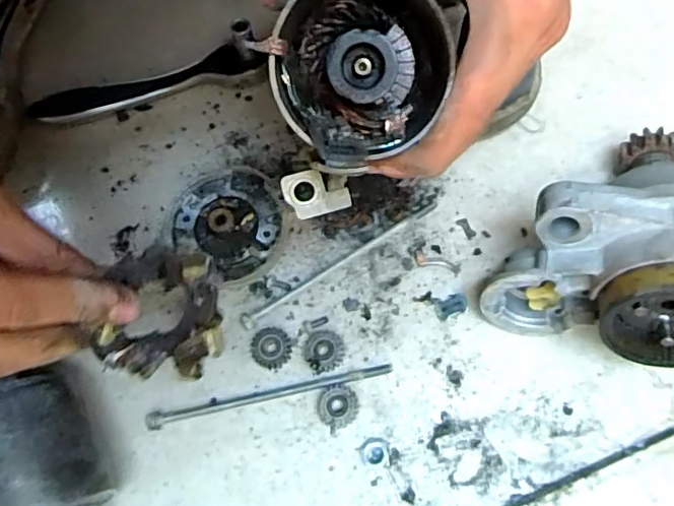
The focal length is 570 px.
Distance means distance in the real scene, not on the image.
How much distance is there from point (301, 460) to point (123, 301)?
4.97 inches

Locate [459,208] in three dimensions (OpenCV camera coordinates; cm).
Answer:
(7.1, -2.6, 32.8)

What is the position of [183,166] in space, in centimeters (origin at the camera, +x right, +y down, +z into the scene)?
(-9.3, -5.3, 35.2)

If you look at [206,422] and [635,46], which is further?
[635,46]

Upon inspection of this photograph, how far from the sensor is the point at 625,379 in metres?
0.290

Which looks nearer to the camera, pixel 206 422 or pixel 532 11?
pixel 532 11

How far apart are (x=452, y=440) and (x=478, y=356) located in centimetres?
4.6

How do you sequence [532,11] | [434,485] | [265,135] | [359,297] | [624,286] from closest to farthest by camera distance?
[532,11] → [624,286] → [434,485] → [359,297] → [265,135]

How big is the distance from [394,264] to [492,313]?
0.200 feet

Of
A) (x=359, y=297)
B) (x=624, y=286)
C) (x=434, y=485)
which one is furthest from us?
(x=359, y=297)

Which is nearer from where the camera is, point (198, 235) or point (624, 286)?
point (624, 286)

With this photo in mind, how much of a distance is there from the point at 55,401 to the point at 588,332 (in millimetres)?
265

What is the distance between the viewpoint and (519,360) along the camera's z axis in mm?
298

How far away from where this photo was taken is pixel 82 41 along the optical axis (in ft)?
1.283

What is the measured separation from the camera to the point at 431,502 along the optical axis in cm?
27.6

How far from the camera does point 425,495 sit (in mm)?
277

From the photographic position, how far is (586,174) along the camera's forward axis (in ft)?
1.089

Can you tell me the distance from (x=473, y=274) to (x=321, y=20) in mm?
161

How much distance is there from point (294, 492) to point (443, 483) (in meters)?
0.073

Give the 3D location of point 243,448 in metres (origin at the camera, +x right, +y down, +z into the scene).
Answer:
(-0.047, 0.099, 0.292)

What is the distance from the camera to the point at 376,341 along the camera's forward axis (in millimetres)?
306

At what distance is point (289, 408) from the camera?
11.74 inches

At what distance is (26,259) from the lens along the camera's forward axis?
0.215 m
